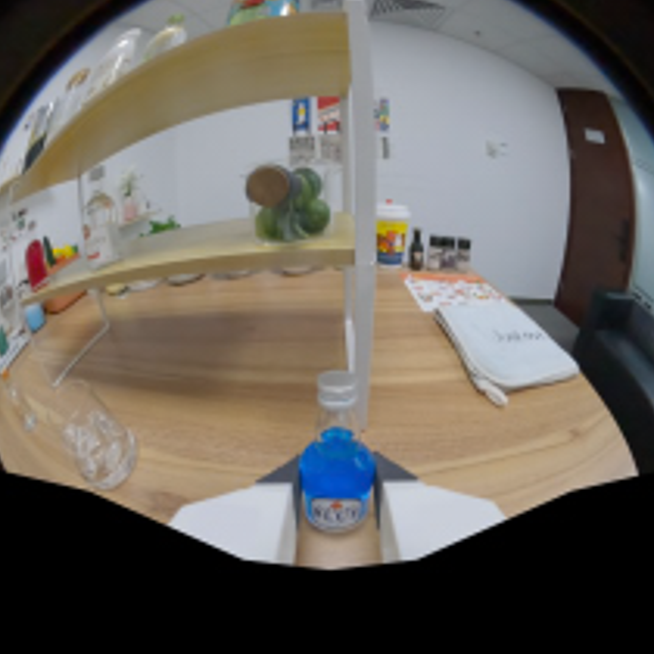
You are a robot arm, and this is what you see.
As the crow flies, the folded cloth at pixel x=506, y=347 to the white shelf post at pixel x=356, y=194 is 0.287m.
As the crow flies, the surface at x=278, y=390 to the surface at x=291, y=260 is 0.166m.
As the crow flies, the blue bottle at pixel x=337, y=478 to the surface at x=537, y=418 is 0.249m.
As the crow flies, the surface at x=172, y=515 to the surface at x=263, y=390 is 0.165m.
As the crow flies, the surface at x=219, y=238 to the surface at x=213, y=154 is 1.998m.
